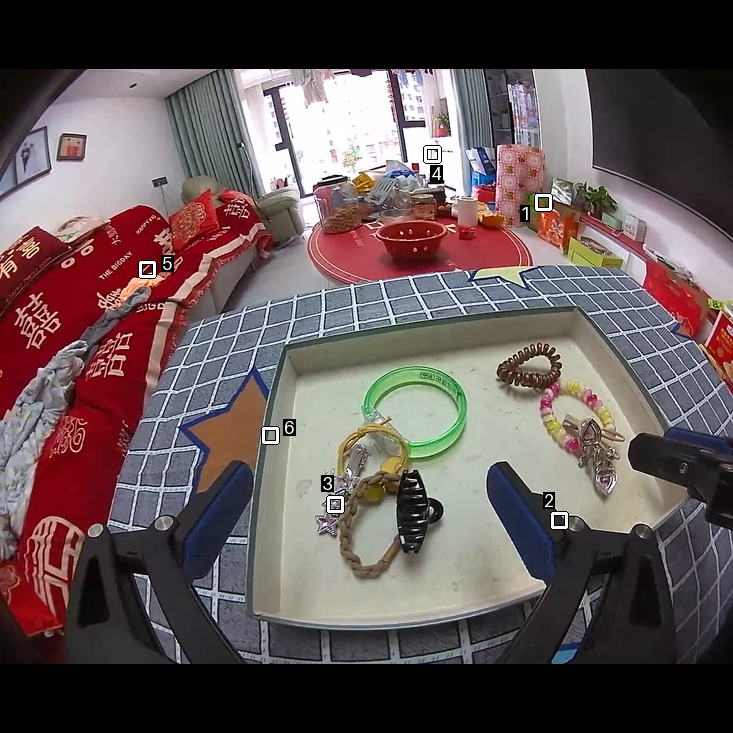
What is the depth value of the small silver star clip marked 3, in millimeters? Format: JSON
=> {"answer_mm": 161}
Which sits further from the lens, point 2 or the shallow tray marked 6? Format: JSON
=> {"answer": "shallow tray marked 6"}
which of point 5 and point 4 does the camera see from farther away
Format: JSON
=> {"answer": "point 4"}
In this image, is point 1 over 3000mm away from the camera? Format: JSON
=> {"answer": false}
